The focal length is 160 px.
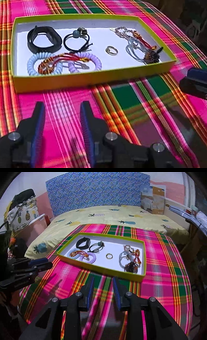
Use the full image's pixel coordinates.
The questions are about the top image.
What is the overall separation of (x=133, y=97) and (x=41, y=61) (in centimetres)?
15.3

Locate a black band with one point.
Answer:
[42,40]

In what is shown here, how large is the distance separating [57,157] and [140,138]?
0.107 meters

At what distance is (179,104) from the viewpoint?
0.259 metres

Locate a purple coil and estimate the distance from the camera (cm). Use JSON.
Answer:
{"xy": [96, 63], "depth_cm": 25.1}

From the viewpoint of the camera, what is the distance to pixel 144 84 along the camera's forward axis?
264mm

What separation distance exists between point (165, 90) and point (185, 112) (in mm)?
56

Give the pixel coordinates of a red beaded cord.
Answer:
(45, 65)

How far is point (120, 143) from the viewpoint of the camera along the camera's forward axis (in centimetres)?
8.1

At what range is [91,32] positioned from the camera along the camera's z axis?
1.027 ft

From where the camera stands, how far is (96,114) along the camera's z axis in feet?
0.668

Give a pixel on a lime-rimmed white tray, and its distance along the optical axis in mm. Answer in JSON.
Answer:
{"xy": [90, 79], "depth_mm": 212}

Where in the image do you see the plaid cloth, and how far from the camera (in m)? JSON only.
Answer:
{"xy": [2, 94], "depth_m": 0.176}

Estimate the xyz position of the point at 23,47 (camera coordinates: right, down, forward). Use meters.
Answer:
(-0.133, -0.062, 0.238)

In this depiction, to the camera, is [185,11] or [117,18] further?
[185,11]

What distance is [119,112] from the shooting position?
0.216m

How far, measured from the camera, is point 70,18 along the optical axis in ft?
0.955

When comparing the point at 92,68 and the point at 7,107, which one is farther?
the point at 92,68

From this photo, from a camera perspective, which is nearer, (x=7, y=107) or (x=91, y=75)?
(x=7, y=107)

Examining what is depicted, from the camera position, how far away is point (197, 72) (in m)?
0.183

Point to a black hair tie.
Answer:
(77, 43)

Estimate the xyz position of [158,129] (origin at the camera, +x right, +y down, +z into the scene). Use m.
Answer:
(0.083, 0.066, 0.216)

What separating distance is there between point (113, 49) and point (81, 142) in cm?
18.4
